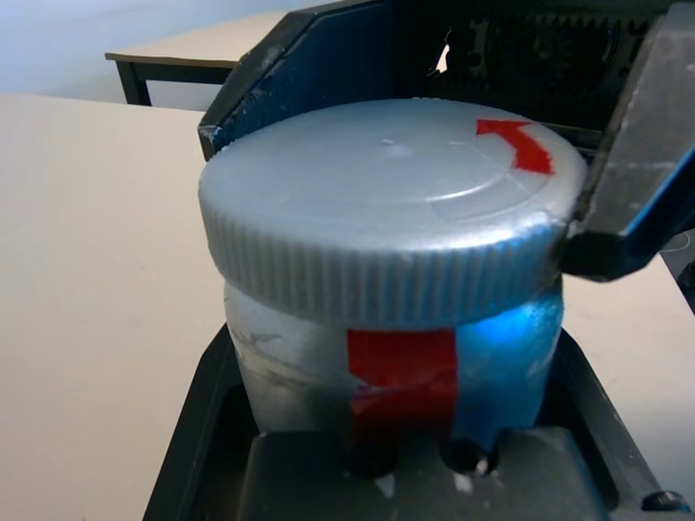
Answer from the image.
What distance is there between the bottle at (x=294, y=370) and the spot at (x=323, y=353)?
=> 0.7 centimeters
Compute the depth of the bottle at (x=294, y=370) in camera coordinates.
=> 6.8 centimeters
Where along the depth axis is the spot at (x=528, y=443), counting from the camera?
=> 6.1 centimeters
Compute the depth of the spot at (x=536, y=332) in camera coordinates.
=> 6.7 centimeters
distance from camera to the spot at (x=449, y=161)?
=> 7.0 centimeters
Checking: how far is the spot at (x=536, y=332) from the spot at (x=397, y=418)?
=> 2.6 centimeters
